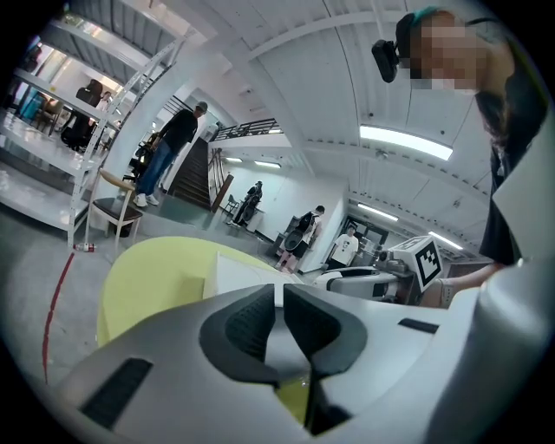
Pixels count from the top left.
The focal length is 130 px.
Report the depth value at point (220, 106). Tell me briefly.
Point (220, 106) sits 515.9 centimetres from the camera.
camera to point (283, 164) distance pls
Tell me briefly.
From where the picture was taken, point (283, 164) is about 418.7 centimetres away.
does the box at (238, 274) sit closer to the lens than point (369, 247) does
Yes
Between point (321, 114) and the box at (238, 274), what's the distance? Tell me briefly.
The distance of point (321, 114) from the box at (238, 274) is about 256.8 centimetres.
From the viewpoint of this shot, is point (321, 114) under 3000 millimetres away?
Yes
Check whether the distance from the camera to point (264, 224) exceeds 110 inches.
Yes
